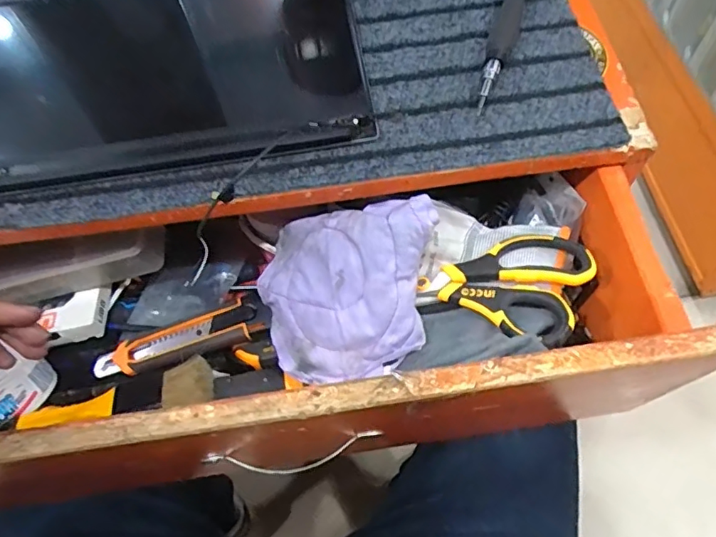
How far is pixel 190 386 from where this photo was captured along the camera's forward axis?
42.5 centimetres

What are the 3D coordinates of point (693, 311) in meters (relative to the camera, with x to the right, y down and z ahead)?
(0.696, 0.089, 1.104)

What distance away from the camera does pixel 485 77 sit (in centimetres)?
40.3

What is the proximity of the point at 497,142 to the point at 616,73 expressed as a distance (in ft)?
0.39

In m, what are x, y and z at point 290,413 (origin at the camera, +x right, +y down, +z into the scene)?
(-0.040, 0.085, 0.314)

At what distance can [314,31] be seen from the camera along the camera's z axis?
96.8 cm

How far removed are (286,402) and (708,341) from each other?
0.838 ft

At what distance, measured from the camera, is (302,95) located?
3.352ft

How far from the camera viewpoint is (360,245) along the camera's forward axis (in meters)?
0.39

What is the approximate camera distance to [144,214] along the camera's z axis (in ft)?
1.22

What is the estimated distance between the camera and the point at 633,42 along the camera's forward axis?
108.5 cm

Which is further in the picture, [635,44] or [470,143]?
[635,44]

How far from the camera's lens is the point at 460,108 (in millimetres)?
404

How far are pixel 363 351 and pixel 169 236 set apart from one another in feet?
0.76

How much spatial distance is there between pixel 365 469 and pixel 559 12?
859 mm

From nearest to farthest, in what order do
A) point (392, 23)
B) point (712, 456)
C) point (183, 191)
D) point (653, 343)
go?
point (653, 343) < point (183, 191) < point (392, 23) < point (712, 456)

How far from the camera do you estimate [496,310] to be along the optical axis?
0.38 m

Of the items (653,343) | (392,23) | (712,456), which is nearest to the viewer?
(653,343)

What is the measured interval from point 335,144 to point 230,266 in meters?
0.20

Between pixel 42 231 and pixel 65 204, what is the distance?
1.03 inches

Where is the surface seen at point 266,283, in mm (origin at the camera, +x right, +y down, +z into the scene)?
(-77, 12, 451)

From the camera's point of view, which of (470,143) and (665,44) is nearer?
(470,143)
